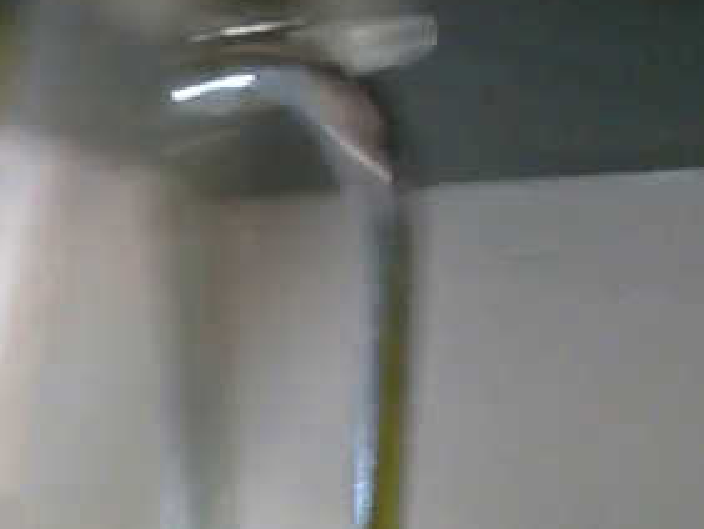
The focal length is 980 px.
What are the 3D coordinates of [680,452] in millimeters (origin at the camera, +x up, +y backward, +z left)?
(-19, -100, -34)

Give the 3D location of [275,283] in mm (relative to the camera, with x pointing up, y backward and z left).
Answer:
(-4, -175, 13)

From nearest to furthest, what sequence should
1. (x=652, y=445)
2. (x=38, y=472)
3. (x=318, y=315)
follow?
(x=652, y=445) < (x=318, y=315) < (x=38, y=472)

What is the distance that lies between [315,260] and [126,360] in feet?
0.249

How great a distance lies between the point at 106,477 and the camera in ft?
0.715

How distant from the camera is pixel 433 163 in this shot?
131mm

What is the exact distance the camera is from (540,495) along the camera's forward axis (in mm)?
113

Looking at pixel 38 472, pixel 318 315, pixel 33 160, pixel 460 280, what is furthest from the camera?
pixel 33 160

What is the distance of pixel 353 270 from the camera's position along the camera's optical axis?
156 mm

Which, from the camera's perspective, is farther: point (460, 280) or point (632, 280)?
point (460, 280)

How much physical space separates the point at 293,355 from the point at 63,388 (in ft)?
0.362

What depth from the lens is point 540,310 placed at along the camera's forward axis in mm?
121

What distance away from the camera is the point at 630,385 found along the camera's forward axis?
0.107 meters

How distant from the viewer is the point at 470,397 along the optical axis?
127 millimetres

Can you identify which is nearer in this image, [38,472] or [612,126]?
[612,126]

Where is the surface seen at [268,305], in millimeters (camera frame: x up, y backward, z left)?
(-8, -175, 15)

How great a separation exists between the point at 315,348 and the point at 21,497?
14.3 centimetres

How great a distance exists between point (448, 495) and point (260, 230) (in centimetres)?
7.4

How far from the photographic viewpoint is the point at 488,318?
0.421 feet

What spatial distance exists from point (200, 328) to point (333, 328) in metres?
0.047

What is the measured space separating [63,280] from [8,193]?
7.9 cm

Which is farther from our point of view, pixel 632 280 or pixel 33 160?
pixel 33 160

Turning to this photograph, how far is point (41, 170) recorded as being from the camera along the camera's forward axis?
0.309 metres
